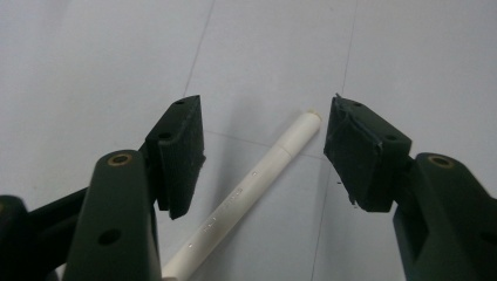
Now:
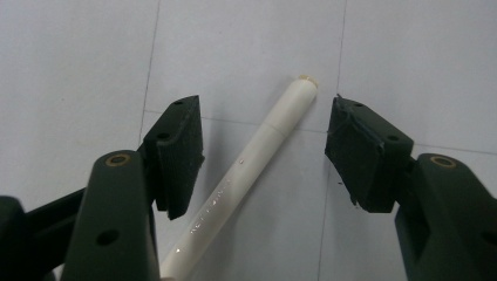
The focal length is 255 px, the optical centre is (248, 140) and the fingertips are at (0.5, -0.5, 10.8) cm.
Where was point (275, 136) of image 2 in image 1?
[284, 155]
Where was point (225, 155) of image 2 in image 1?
[240, 168]
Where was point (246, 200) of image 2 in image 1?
[253, 210]
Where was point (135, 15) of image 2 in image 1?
[179, 48]
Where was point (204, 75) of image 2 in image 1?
[229, 101]
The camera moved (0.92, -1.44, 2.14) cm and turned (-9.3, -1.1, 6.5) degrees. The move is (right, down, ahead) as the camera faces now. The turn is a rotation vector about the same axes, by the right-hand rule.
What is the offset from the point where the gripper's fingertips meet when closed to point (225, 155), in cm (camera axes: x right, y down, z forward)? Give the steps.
Same point in image 1: (240, 168)
Lens distortion: small
Without the rotation = (240, 168) rotated by (9.3, 1.1, -6.5) degrees = (246, 127)
Disparity in y = 127 - 155 = -28 px
Pixels from centre = 127 - 140 = -13 px
Depth = (focal length * move down - pixels from centre * move ahead) / disparity = (255 * (-1.44) - (-13) * 2.14) / (-28) = (-367.2 - (-27.82)) / (-28) = -339.38 / (-28) = 12.1 cm
Right of the camera = (x - centre x) * depth / focal length = (225 - 248) * 12.1 / 255 = -1.1 cm
Down from the camera = (y - centre y) * depth / focal length = (155 - 140) * 12.1 / 255 = 0.7 cm
From the fingertips = (right, down, depth) - fingertips = (-1.1, 0.7, 12.1) - (0.5, -0.5, 10.8) = (-1.6, 1.2, 1.3) cm
Between the fingers? maybe
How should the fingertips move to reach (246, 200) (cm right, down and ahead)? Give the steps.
Same point in image 1: (253, 210)
Lens distortion: small
Without the rotation = (253, 210) rotated by (9.3, 1.1, -6.5) degrees = (263, 166)
Disparity in y = 166 - 200 = -34 px
Pixels from centre = 166 - 140 = 26 px
Depth = (focal length * move down - pixels from centre * move ahead) / disparity = (255 * (-1.44) - 26 * 2.14) / (-34) = (-367.2 - 55.64) / (-34) = -422.84 / (-34) = 12.4 cm
Right of the camera = (x - centre x) * depth / focal length = (246 - 248) * 12.4 / 255 = -0.1 cm
Down from the camera = (y - centre y) * depth / focal length = (200 - 140) * 12.4 / 255 = 2.9 cm
From the fingertips = (right, down, depth) - fingertips = (-0.1, 2.9, 12.4) - (0.5, -0.5, 10.8) = (-0.6, 3.4, 1.6) cm
Between the fingers? no
